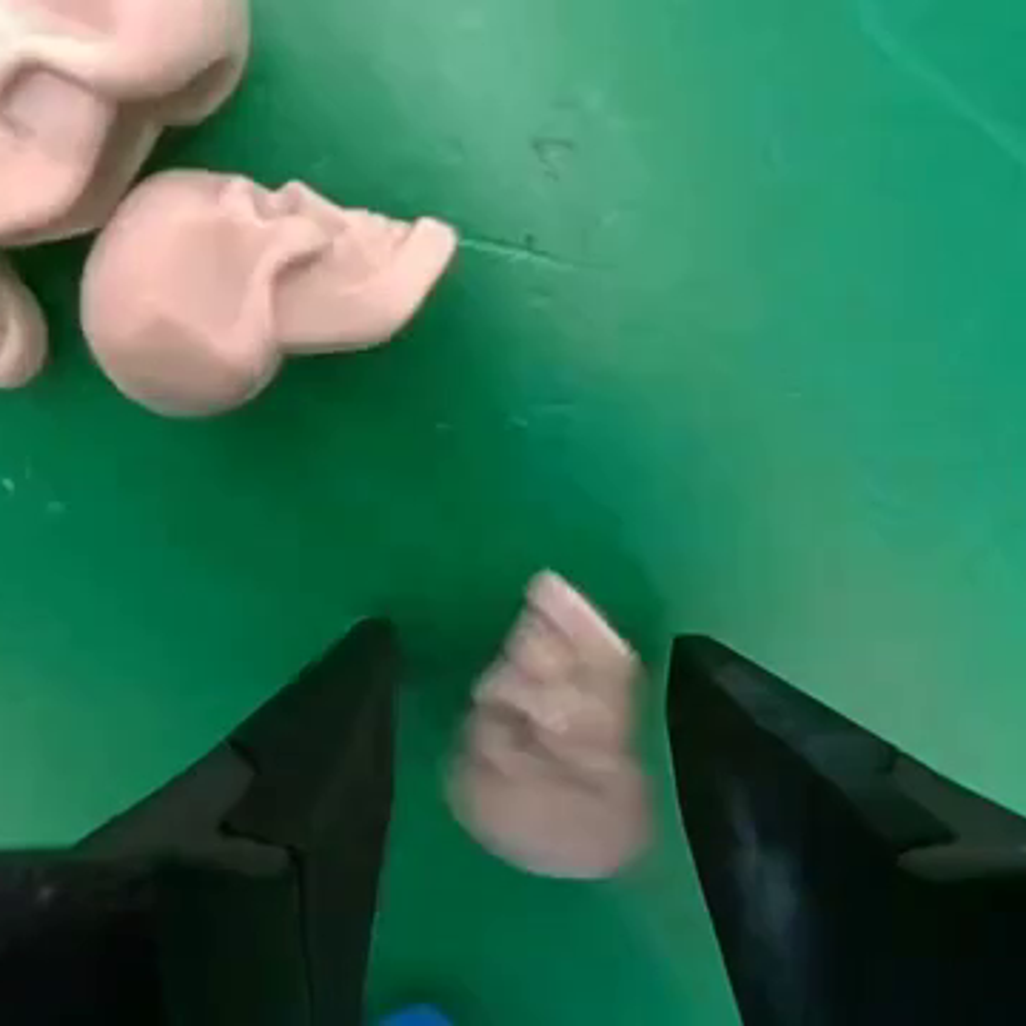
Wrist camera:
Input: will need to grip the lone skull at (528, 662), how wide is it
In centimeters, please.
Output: approximately 2.0 cm
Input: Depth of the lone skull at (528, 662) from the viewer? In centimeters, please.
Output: approximately 10.6 cm
